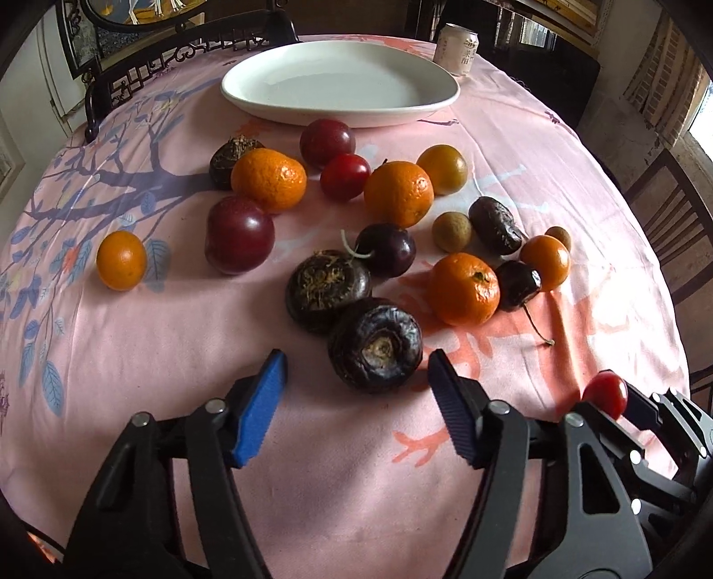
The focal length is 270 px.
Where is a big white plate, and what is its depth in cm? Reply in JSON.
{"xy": [355, 83], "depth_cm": 25.7}
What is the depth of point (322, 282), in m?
0.120
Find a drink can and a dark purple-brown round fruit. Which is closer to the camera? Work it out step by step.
Drink can: pixel (456, 61), depth ≈ 30.7 cm
Dark purple-brown round fruit: pixel (390, 246), depth ≈ 13.1 cm
Depths: 13.1 < 30.7
Answer: dark purple-brown round fruit
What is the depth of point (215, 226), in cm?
11.7
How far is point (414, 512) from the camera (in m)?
0.092
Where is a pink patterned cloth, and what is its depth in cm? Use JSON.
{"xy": [357, 485], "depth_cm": 9.7}
